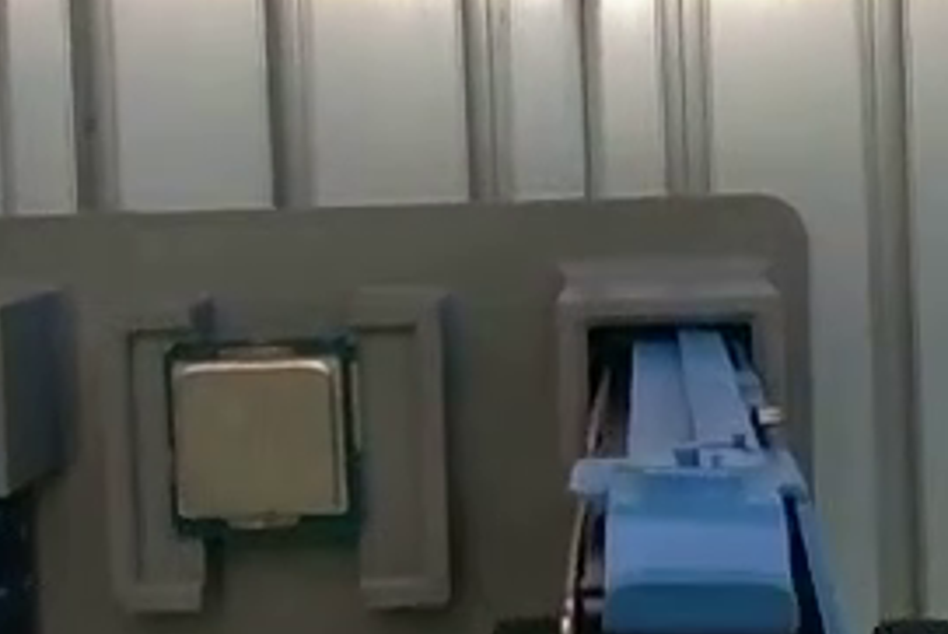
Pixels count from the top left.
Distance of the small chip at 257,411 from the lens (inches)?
Around 10 in
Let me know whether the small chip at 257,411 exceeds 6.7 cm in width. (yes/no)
No
